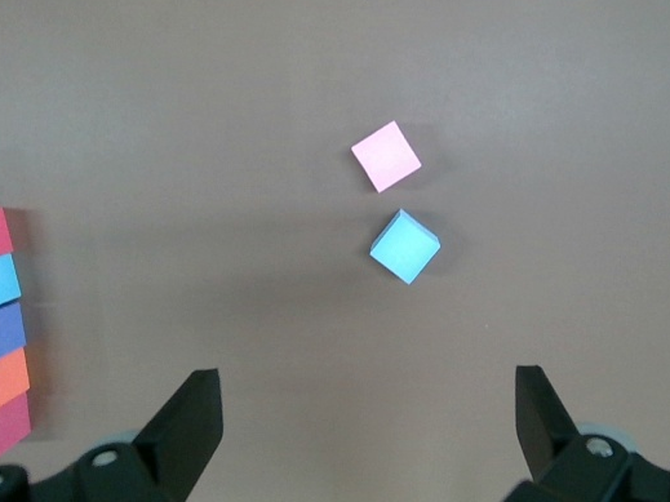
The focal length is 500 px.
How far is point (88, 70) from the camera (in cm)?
62.8
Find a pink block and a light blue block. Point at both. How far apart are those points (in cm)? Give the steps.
Pink block: pixel (386, 156), depth ≈ 57.8 cm
Light blue block: pixel (406, 244), depth ≈ 58.8 cm
Offset across the image ≈ 10.5 cm
Depth offset = 58.8 − 57.8 = 1.0 cm
Distance = √(offset across the image² + depth offset²) = √(10.5² + 1.0²) = 10.5 cm
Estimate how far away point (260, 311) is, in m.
0.658
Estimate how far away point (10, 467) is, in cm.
9.8
